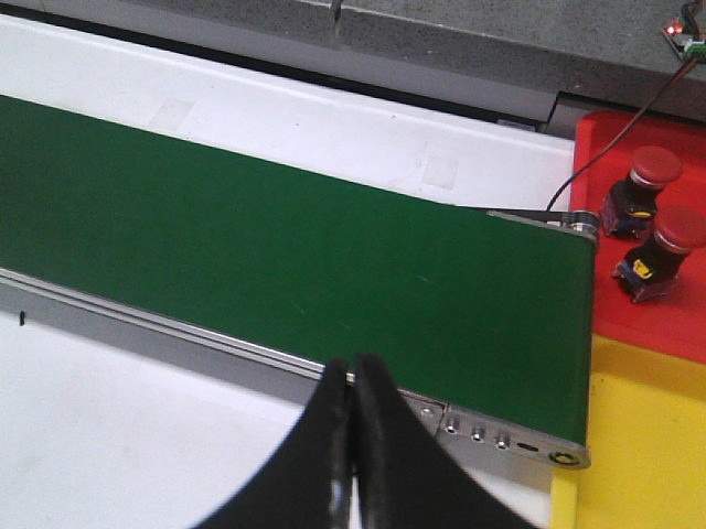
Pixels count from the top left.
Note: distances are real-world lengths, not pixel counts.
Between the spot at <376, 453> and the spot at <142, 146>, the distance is 40 cm.
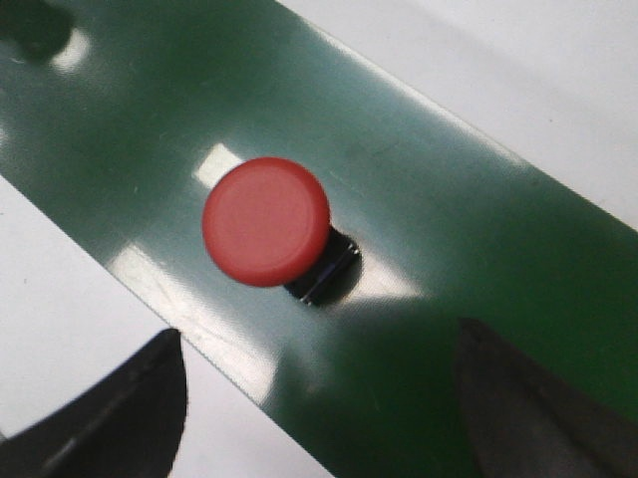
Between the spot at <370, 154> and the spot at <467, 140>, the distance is 4 cm.
